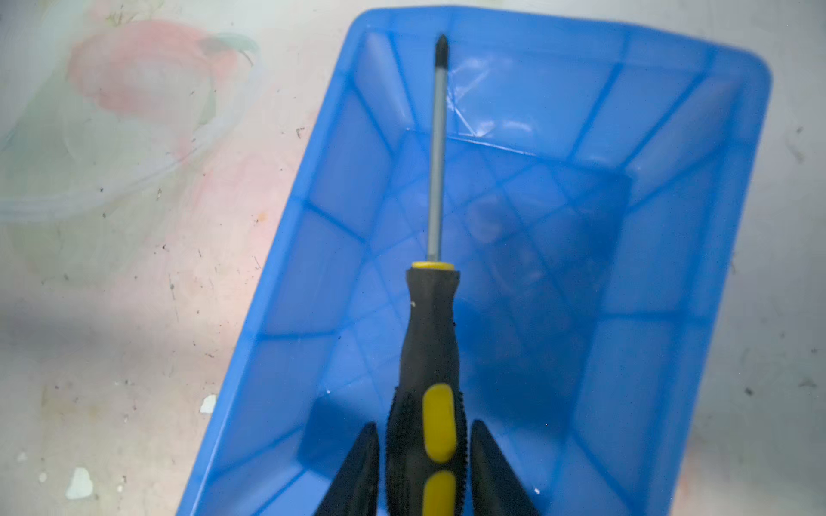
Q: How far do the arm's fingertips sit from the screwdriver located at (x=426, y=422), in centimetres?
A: 2.0 centimetres
